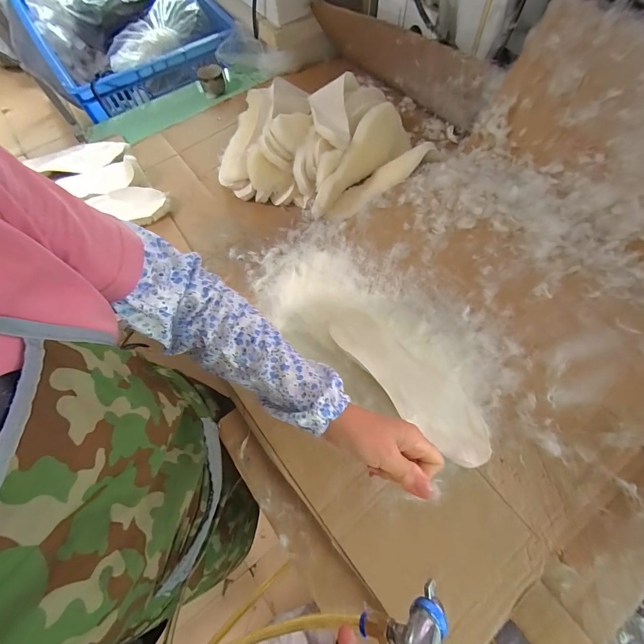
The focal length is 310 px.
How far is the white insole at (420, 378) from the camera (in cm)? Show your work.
Opposite edges: (337, 316), (491, 454)
Physical size: about 29.3 cm
Apparent size = sqrt((491 - 337)^2 + (454 - 316)^2) = 207 px
Distance from the camera = focal length * physical size / apparent size = 310 * 29.3 / 207 = 43.9 cm
